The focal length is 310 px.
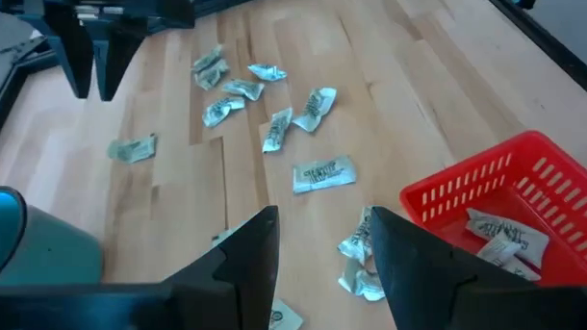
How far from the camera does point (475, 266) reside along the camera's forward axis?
6.4cm

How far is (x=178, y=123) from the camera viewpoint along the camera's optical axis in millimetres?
396

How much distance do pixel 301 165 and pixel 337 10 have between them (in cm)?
26.7

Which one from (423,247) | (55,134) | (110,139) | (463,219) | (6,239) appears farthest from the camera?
(55,134)

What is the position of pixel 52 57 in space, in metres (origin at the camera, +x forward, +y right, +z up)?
(0.544, -0.421, 0.188)

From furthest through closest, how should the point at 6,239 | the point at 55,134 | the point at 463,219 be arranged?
the point at 55,134 > the point at 6,239 > the point at 463,219

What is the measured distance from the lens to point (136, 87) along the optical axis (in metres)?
0.462

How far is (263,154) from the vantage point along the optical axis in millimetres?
338

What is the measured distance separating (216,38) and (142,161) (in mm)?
225

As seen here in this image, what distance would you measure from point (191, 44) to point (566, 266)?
51.5 centimetres

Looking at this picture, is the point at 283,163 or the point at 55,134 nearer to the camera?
the point at 283,163

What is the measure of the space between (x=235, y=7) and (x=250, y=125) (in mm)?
269

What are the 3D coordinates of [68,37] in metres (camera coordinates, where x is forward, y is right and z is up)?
(0.288, -0.208, 0.118)

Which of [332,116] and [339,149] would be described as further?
[332,116]

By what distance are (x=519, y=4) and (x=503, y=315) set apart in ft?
1.554

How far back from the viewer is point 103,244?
32.3cm

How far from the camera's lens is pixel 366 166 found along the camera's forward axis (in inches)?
11.82

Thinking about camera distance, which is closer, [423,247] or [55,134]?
[423,247]

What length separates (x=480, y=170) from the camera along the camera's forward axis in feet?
0.745

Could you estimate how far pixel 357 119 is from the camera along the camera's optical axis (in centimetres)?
33.3

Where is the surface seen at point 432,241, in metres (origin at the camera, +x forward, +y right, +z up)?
(0.078, 0.035, -0.019)

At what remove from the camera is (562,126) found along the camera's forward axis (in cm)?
27.5

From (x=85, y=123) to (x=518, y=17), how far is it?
577mm
